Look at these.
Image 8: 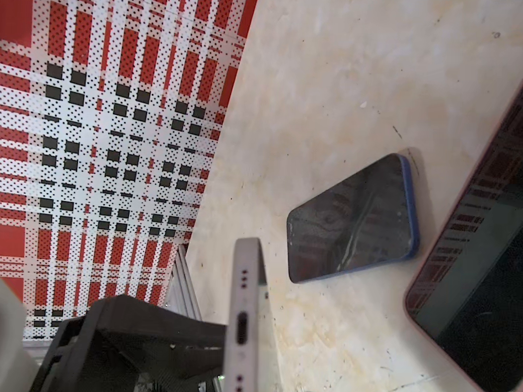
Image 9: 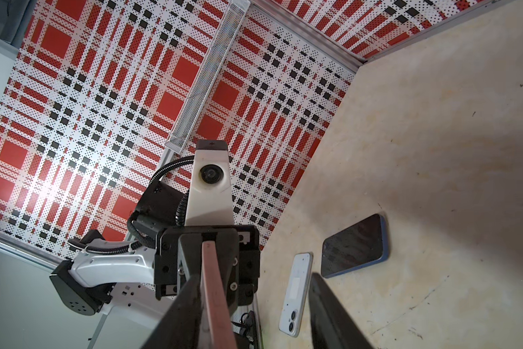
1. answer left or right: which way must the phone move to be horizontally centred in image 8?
left
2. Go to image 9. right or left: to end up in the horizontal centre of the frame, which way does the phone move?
left
